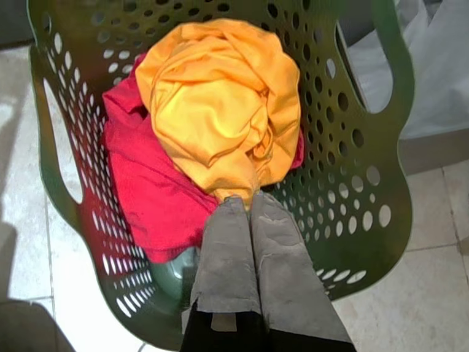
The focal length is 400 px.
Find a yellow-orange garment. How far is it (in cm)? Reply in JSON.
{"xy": [217, 72], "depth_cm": 42.5}
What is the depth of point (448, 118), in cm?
51.6
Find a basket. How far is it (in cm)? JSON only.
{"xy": [343, 194], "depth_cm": 44.8}
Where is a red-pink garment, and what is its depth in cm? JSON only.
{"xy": [168, 206], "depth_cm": 50.7}
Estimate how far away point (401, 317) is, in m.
0.65
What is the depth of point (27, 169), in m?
0.62
